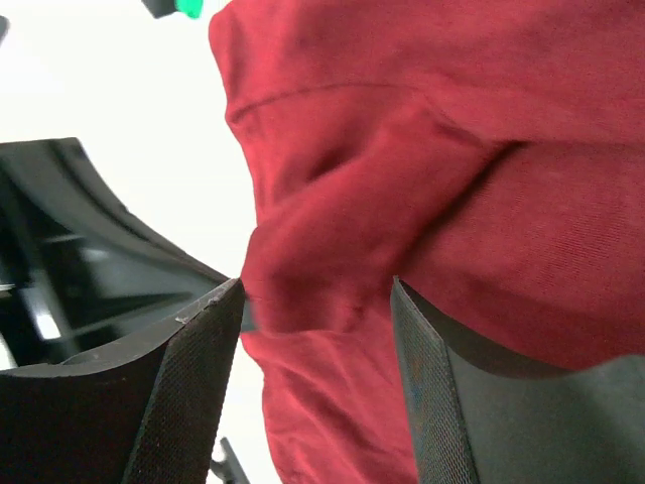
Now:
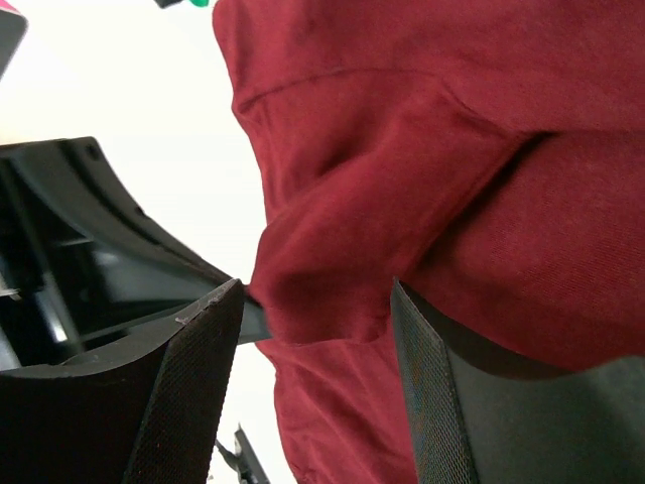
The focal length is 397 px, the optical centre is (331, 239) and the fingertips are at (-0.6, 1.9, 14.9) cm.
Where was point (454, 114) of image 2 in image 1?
[435, 124]
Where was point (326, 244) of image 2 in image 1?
[313, 240]
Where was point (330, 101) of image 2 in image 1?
[320, 112]
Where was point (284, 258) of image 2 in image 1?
[273, 254]
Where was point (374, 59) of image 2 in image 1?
[363, 75]
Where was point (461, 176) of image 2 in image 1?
[440, 180]
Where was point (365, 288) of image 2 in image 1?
[348, 281]
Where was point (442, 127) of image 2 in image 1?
[425, 136]
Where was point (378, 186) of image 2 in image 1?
[364, 188]
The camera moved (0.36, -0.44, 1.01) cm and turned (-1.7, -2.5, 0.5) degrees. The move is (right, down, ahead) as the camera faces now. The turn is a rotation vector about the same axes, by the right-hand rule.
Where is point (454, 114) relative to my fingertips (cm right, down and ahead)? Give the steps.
Same point in image 1: (435, 124)
Lens distortion: small
Without the rotation = (435, 124) rotated by (1.7, 2.5, -0.5) degrees = (454, 109)
Shift in y = 109 - 114 = -5 px, too small to triangulate
Depth by eye ≈ 13.0 cm
Right of the camera = (x - centre x) · depth / focal length = (454 - 331) · 13.0 / 397 = 4.0 cm
Down from the camera = (y - centre y) · depth / focal length = (114 - 239) · 13.0 / 397 = -4.1 cm
Offset = (right, down, depth) - fingertips = (4.0, -4.1, 13.0) - (-0.6, 1.9, 14.9) = (4.6, -6.0, -1.9) cm
Is that point where the fingertips would close? no
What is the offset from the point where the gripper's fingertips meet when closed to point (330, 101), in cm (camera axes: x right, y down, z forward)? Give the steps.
Same point in image 1: (320, 112)
Lens distortion: small
Without the rotation = (320, 112) rotated by (1.7, 2.5, -0.5) degrees = (336, 99)
Shift in x = 336 - 330 = 6 px, too small to triangulate
Depth by eye ≈ 20.0 cm
Right of the camera = (x - centre x) · depth / focal length = (330 - 331) · 20.0 / 397 = -0.1 cm
Down from the camera = (y - centre y) · depth / focal length = (101 - 239) · 20.0 / 397 = -7.0 cm
Offset = (right, down, depth) - fingertips = (-0.1, -7.0, 20.0) - (-0.6, 1.9, 14.9) = (0.5, -8.9, 5.1) cm
Is that point where the fingertips would close? no
